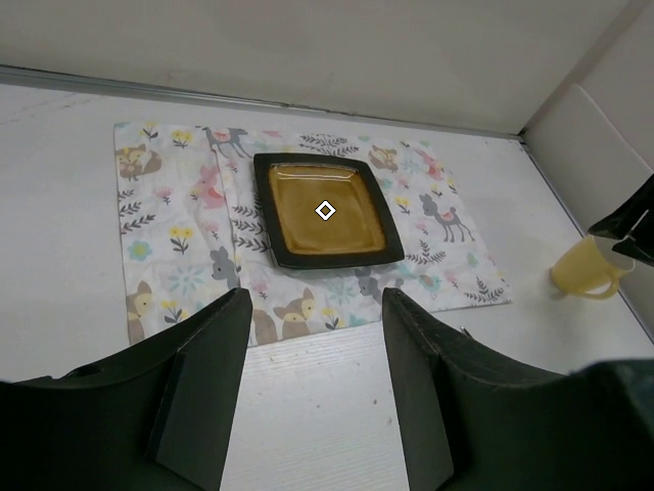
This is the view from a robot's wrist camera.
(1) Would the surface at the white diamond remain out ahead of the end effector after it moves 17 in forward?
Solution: no
